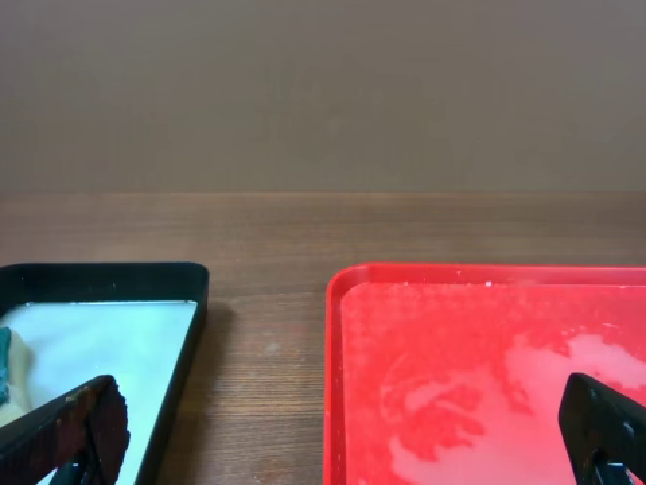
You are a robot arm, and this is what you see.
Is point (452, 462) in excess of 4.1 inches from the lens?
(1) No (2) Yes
(2)
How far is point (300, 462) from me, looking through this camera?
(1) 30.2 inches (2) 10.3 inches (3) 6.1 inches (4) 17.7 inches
(2)
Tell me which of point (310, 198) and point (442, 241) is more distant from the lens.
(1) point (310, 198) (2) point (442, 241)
(1)
